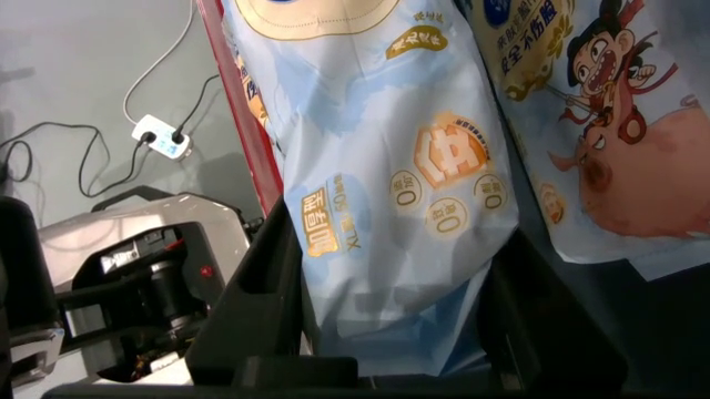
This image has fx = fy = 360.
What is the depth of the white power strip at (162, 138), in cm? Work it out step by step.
Physical span: about 8.7 cm
Edges: (156, 150), (170, 126)
Span in pixels = sqrt((170 - 156)^2 + (150 - 126)^2) = 28 px
Depth = focal length * physical span / span in pixels = 360 * 8.7 / 28 = 111.9 cm
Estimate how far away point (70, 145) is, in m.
1.165
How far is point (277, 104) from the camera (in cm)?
9.9
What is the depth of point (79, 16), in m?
1.268
